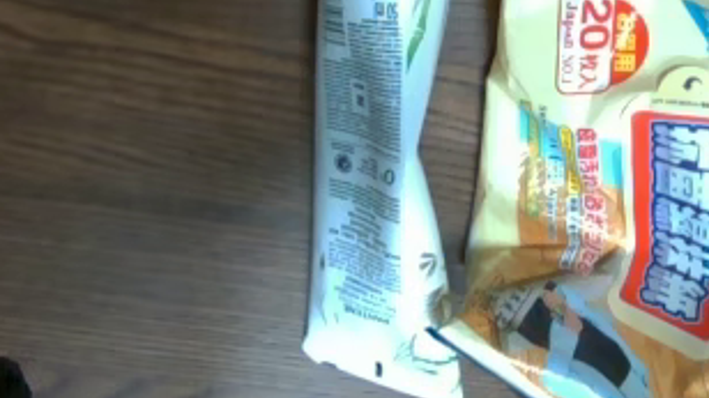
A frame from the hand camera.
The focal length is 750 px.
In this image, the depth of the surface at (258, 307) is roughly 34.2 cm.
The distance from the camera to the surface at (417, 113) is 26.1 cm.
The surface at (371, 159) and the surface at (235, 187) are 7.6 cm apart.
